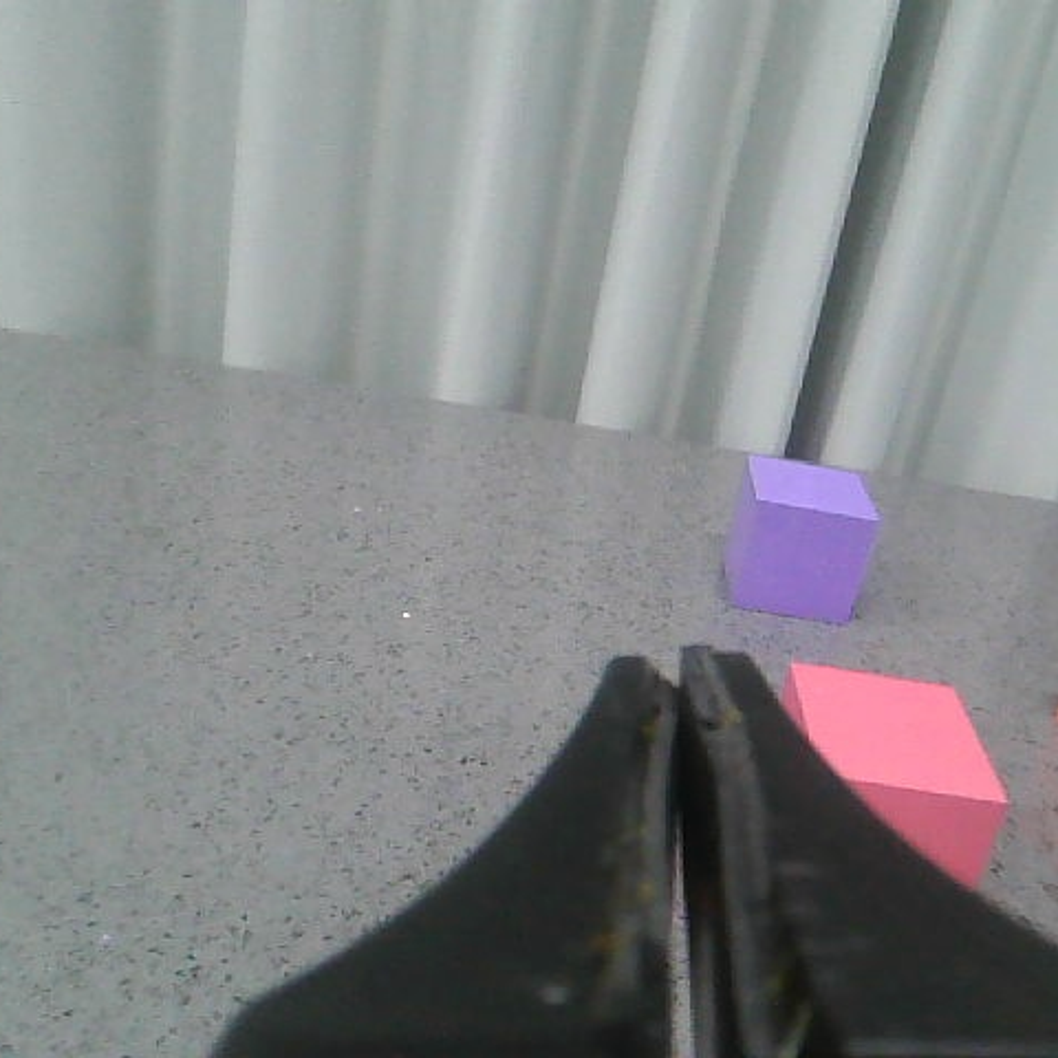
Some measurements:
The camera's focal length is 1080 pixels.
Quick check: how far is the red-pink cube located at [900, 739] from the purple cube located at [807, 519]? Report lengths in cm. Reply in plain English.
A straight line from the red-pink cube located at [900, 739] to the purple cube located at [807, 519] would be 18.1 centimetres long.
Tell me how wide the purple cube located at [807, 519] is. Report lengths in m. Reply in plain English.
Edge to edge, the purple cube located at [807, 519] spans 0.068 metres.
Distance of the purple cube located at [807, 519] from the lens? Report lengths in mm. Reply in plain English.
In this image, the depth of the purple cube located at [807, 519] is roughly 514 millimetres.
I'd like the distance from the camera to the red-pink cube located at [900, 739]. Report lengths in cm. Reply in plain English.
The distance between the lens and the red-pink cube located at [900, 739] is 34.5 centimetres.
